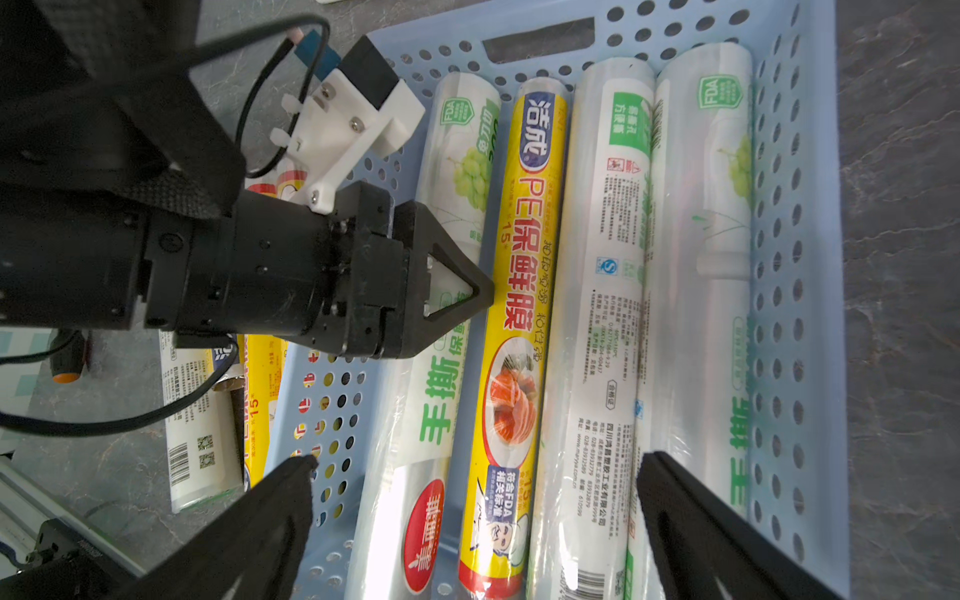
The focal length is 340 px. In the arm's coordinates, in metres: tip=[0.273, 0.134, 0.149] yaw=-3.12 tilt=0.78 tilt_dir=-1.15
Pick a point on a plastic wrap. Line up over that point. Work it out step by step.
Plastic wrap: pixel (578, 540)
Where the gripper would land: (541, 433)
Gap right in the image ≈ 0.019 m
Gap up in the image ≈ -0.043 m
Image right, in the arm's axes = (cos(yaw), sin(yaw)) = (cos(-3.12), sin(-3.12)) = (-1.000, -0.022)
Image up, in the arm's axes = (-sin(yaw), cos(yaw)) = (0.022, -1.000)
Move = gap right · image right + gap up · image up = 0.019 · (-1.000, -0.022) + (-0.043) · (0.022, -1.000) = (-0.020, 0.043) m
Target = tip + move = (0.273, 0.134) + (-0.020, 0.043) = (0.253, 0.177) m
Distance to move = √((-0.020)² + 0.043²) = 0.047 m
Already lined up (within 0.02 m)? 0.047 ≥ 0.02, so no
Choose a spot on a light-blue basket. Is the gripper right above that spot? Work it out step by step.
Light-blue basket: pixel (798, 507)
Where the gripper would land: (541, 433)
Gap right in the image ≈ 0.099 m
Gap up in the image ≈ -0.014 m
Image right, in the arm's axes = (cos(yaw), sin(yaw)) = (cos(-3.12), sin(-3.12)) = (-1.000, -0.022)
Image up, in the arm's axes = (-sin(yaw), cos(yaw)) = (0.022, -1.000)
Move = gap right · image right + gap up · image up = 0.099 · (-1.000, -0.022) + (-0.014) · (0.022, -1.000) = (-0.099, 0.012) m
Target = tip + move = (0.273, 0.134) + (-0.099, 0.012) = (0.174, 0.146) m
Distance to move = √((-0.099)² + 0.012²) = 0.100 m
Lined up (within 0.02 m)? 0.100 ≥ 0.02, so no
